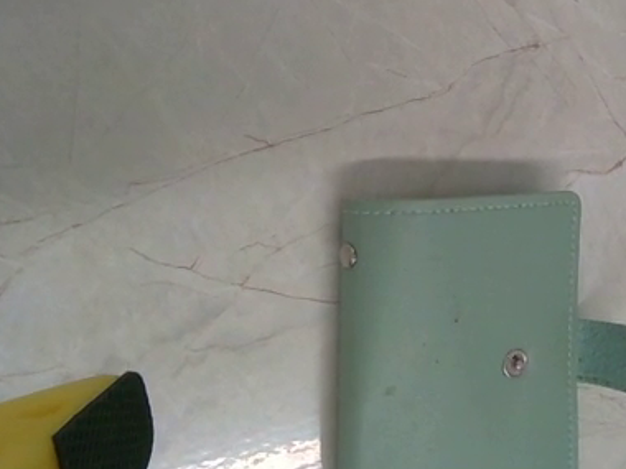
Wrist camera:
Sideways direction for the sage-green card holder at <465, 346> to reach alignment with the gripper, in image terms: left.
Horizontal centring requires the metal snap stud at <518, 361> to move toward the left.
